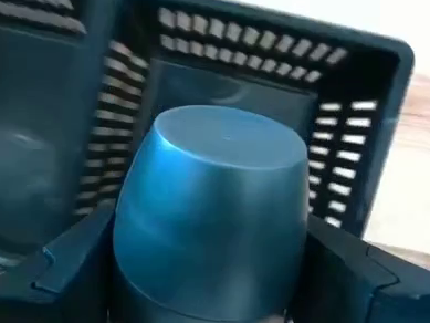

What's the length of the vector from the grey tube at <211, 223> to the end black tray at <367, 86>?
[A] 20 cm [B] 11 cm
B
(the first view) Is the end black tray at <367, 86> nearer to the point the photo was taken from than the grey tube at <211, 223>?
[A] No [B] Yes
A
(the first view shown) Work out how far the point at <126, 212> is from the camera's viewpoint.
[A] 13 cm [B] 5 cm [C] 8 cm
C
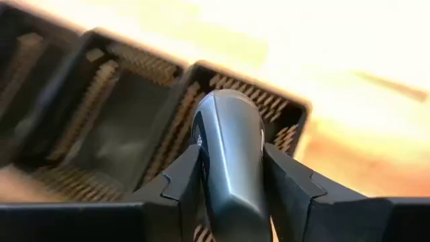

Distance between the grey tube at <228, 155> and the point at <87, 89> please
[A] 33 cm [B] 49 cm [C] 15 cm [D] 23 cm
D
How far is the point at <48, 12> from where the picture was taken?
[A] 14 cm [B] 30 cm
B
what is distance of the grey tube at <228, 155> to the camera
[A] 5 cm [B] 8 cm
B
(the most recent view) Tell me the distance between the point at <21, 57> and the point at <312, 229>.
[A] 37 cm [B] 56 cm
A
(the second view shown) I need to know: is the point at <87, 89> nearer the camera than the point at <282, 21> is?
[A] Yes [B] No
A
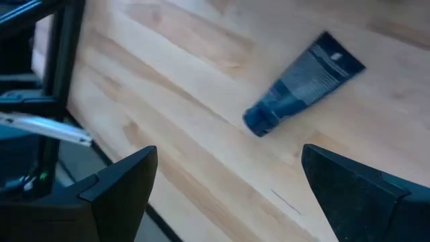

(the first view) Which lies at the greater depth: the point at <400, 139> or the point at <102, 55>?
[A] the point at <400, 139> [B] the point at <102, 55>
A
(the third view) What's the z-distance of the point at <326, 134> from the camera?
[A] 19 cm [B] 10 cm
A
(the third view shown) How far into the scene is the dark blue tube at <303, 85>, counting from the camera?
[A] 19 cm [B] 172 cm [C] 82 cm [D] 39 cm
A
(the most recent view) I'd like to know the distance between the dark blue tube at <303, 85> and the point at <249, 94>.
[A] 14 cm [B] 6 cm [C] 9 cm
B
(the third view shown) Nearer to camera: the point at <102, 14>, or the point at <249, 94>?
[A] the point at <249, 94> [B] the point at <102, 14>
A
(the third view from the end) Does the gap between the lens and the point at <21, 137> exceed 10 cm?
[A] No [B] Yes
B
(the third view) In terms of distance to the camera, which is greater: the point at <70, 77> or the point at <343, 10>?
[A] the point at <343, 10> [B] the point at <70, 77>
B
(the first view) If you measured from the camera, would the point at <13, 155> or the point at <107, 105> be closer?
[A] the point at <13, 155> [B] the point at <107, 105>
B
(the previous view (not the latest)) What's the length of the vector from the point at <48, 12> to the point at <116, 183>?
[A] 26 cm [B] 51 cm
A
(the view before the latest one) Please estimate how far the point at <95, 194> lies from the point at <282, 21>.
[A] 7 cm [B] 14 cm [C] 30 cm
C
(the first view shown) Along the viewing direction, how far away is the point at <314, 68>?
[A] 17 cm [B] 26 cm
A
